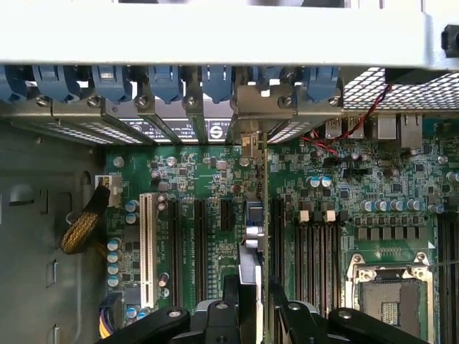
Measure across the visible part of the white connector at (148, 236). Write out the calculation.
Real size ≈ 8.6 cm
Opposite edges: (148, 193), (148, 307)
Size in the image = 307 − 193 = 114 px
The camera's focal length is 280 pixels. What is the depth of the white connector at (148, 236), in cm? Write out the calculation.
Distance = focal length × real size / size in the image = 280 × 8.6 / 114 = 21.1 cm
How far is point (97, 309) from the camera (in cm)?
21.5
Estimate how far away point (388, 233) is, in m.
0.23
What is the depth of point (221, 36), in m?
0.08
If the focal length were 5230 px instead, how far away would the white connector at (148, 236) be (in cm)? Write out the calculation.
Distance = focal length × real size / size in the image = 5230 × 8.6 / 114 = 394.5 cm
